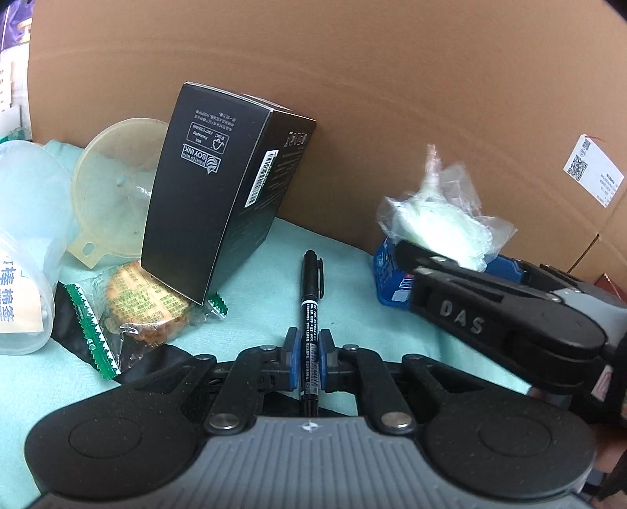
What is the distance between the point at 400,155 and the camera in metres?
0.20

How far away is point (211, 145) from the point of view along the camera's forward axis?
0.11m

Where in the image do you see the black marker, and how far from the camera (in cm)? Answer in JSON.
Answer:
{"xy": [312, 309], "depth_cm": 17.6}

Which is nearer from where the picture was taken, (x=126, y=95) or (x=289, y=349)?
(x=289, y=349)

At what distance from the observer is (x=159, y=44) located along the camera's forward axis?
0.18 metres

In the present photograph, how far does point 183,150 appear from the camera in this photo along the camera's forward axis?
11.5 cm

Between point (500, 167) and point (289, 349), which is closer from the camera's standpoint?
point (289, 349)

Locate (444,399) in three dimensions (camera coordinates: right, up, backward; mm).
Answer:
(34, -33, -62)

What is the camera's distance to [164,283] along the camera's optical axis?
14.9 centimetres

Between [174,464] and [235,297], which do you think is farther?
[235,297]

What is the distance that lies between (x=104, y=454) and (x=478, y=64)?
0.27 m

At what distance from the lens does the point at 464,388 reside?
7.1cm

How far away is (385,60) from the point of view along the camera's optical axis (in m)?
0.16

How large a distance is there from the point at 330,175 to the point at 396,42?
119 mm

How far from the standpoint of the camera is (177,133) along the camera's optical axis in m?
0.11

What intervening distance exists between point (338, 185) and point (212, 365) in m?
0.18

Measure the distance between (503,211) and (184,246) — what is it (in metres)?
0.24

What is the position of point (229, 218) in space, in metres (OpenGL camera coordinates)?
(-0.035, 0.023, -0.127)
